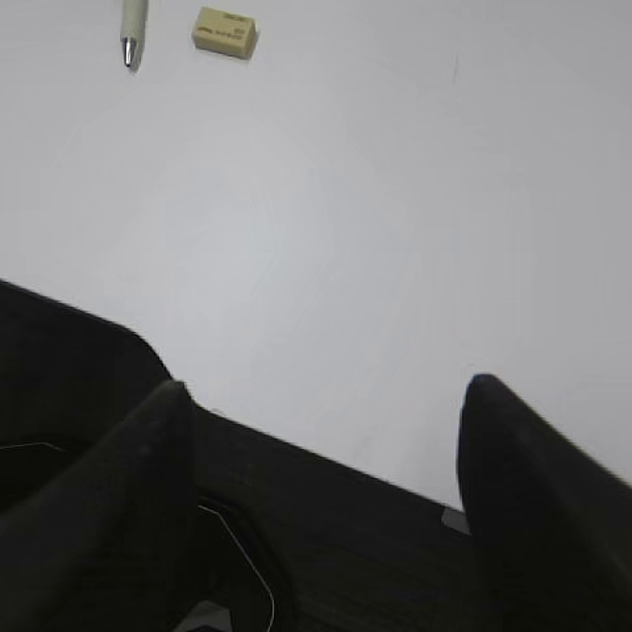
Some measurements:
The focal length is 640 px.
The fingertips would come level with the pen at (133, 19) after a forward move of 12 in.
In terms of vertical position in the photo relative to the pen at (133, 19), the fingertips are further down.
